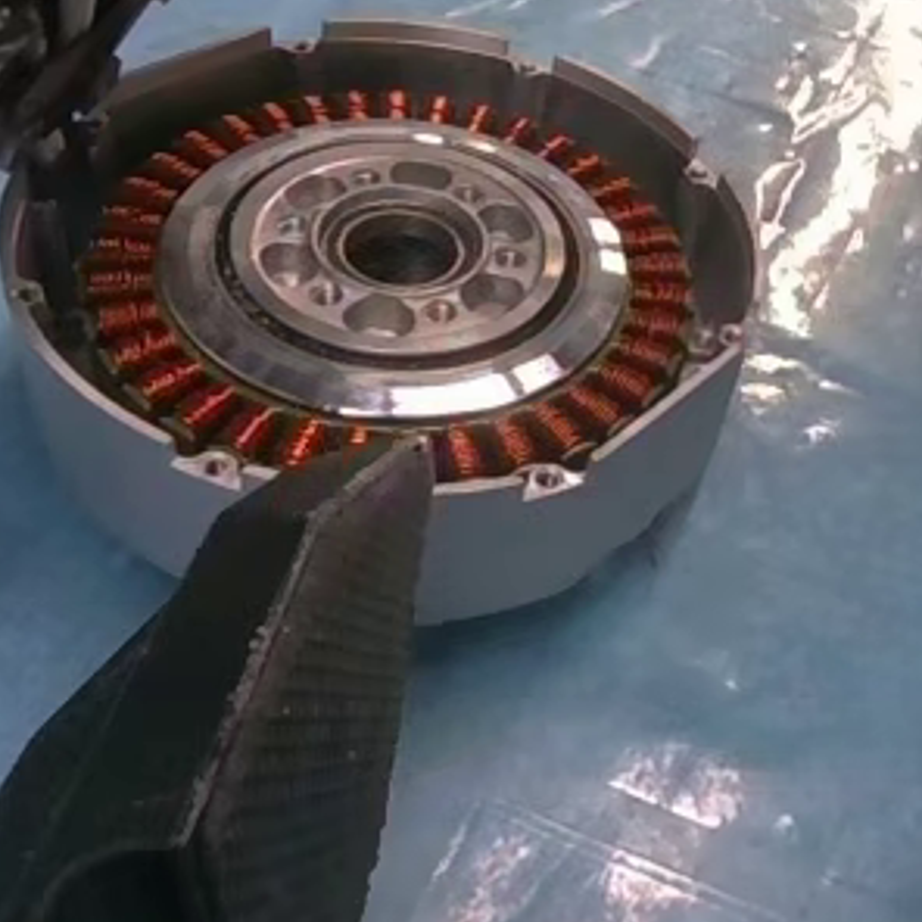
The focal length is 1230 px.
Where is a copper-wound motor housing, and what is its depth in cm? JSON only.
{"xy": [369, 228], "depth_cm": 15.6}
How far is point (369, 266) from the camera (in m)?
0.153
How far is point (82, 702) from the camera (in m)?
0.069
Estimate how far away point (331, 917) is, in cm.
7.9
